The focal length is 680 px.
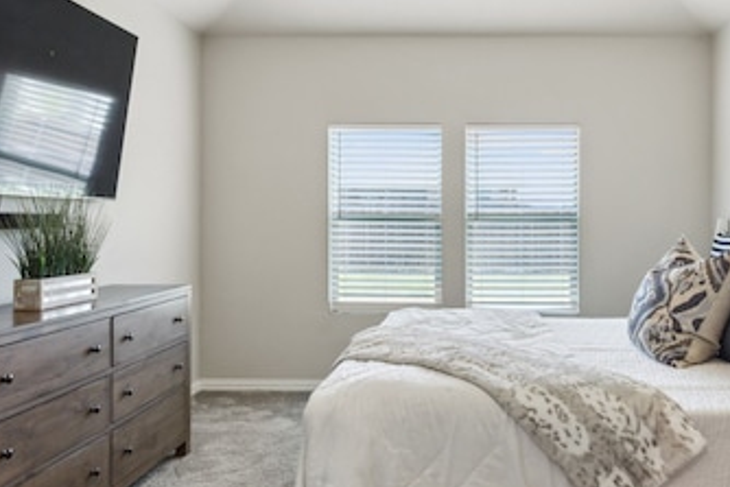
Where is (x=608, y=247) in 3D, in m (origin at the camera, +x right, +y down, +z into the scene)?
(1.76, 0.03, 4.66)

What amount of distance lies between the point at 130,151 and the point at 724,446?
11.3 ft

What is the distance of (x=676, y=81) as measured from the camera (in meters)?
4.53

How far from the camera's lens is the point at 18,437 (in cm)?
240

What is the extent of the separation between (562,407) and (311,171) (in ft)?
11.2

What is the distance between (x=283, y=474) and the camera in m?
3.40

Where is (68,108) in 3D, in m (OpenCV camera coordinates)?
(-1.30, -0.61, 3.21)

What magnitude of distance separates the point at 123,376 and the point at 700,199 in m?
3.83

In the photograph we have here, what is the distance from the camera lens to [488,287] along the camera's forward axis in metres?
4.84

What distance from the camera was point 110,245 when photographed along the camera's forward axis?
3.89 meters

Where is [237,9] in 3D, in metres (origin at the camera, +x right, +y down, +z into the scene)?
(-0.84, -1.59, 4.68)

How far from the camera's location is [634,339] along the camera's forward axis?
8.45 ft

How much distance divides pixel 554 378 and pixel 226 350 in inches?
138

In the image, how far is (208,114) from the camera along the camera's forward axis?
5.04 metres

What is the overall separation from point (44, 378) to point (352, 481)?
4.22ft

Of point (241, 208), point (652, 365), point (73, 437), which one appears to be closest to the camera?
point (652, 365)

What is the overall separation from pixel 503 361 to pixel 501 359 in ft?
0.09

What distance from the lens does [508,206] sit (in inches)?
188

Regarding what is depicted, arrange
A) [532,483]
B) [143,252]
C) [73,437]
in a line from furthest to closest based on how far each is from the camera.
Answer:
[143,252] → [73,437] → [532,483]

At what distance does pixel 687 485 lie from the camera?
176 cm

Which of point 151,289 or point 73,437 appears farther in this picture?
point 151,289

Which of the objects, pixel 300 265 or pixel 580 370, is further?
pixel 300 265

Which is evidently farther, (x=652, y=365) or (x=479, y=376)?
(x=652, y=365)
